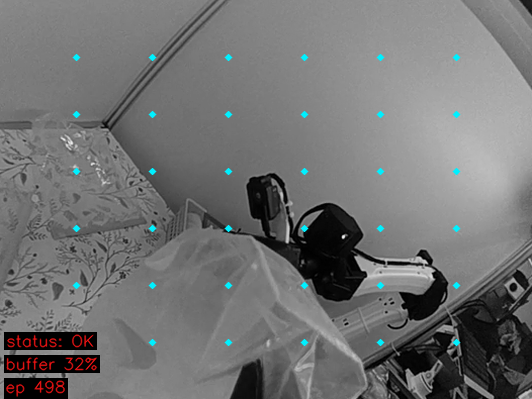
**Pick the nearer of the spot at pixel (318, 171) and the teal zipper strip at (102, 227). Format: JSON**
{"result": "teal zipper strip at (102, 227)"}

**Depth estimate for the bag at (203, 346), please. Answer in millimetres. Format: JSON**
{"result_mm": 109}

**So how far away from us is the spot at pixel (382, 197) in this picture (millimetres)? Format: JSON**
{"result_mm": 813}

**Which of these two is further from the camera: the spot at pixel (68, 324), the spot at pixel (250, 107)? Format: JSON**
{"result": "spot at pixel (250, 107)"}

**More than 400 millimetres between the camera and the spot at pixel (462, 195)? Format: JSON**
{"result": true}

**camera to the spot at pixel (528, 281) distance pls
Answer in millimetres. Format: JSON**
{"result_mm": 724}

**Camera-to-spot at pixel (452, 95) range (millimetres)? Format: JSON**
{"result_mm": 729}

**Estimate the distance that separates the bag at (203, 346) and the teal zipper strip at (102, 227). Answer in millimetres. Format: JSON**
{"result_mm": 595}

